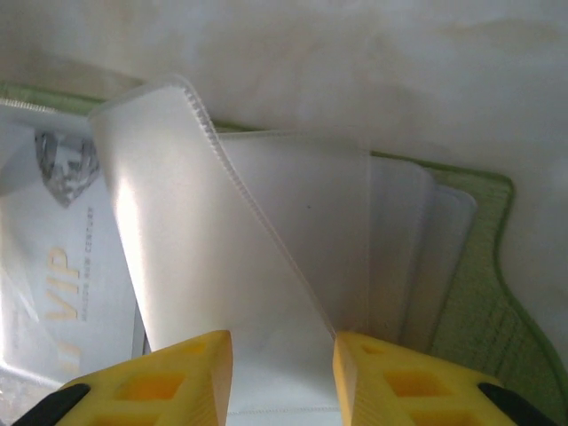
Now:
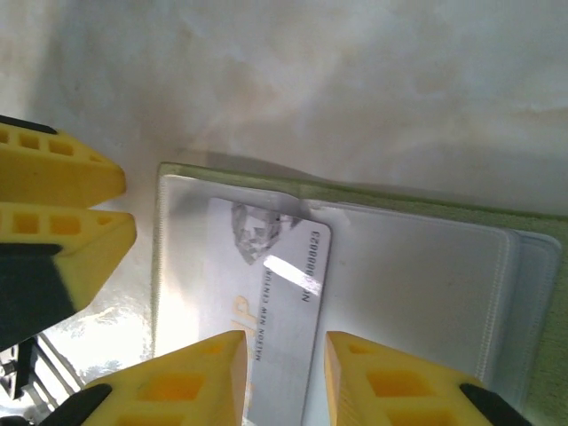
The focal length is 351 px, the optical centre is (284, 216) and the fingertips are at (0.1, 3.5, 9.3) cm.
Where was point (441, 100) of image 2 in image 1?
[356, 13]
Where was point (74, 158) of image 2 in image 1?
out of view
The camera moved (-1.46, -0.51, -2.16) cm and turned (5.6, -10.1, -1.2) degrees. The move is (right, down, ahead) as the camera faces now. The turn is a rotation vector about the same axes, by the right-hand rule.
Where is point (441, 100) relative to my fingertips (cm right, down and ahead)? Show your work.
Match in image 1: (356, 13)
Lens distortion: small
Corrected for the turn = (356, 13) rotated by (-5.6, 10.1, 1.2) degrees = (422, 49)
Shift in y = 49 - 100 = -51 px
Pixels from centre = 49 - 216 = -167 px
Depth = (focal length * move down - pixels from centre * move ahead) / shift = (351 * (-0.51) - (-167) * (-2.16)) / (-51) = (-179.01 - 360.72) / (-51) = -539.73 / (-51) = 10.6 cm
Right of the camera = (x - centre x) * depth / focal length = (441 - 284) * 10.6 / 351 = 4.7 cm
Down from the camera = (y - centre y) * depth / focal length = (100 - 216) * 10.6 / 351 = -3.5 cm
Offset = (right, down, depth) - fingertips = (4.7, -3.5, 10.6) - (0.1, 3.5, 9.3) = (4.6, -7.0, 1.3) cm
Between the fingers? no
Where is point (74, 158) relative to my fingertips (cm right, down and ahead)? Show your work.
Match in image 1: out of view, so can't triangulate
Estimated depth ≈ 15.7 cm
Right of the camera = (x - centre x) * depth / focal length = (74 - 284) * 15.7 / 351 = -9.4 cm
Down from the camera = (y - centre y) * depth / focal length = (158 - 216) * 15.7 / 351 = -2.6 cm
Offset = (right, down, depth) - fingertips = (-9.4, -2.6, 15.7) - (0.1, 3.5, 9.3) = (-9.5, -6.1, 6.4) cm
Between the fingers? no
